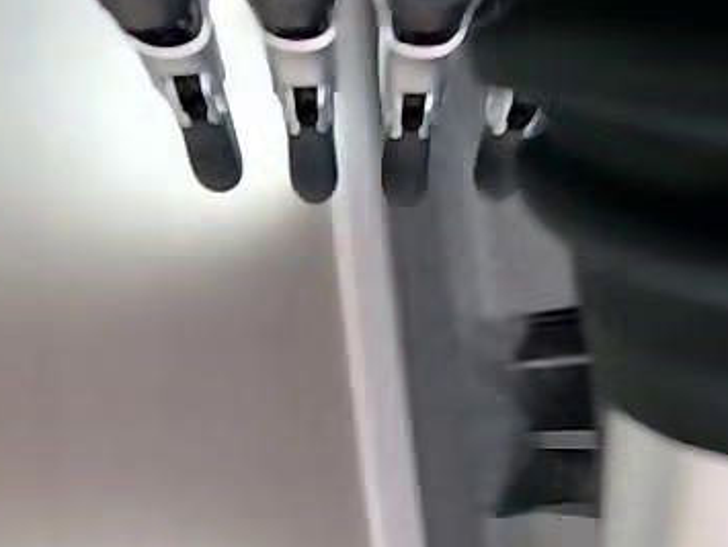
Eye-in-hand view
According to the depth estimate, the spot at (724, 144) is 5.6 cm from the camera.
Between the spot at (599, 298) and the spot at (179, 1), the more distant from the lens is the spot at (179, 1).
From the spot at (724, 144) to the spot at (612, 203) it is 1.2 cm.
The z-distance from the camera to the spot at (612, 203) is 6.7 cm.
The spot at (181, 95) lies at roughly 15.6 cm from the camera.
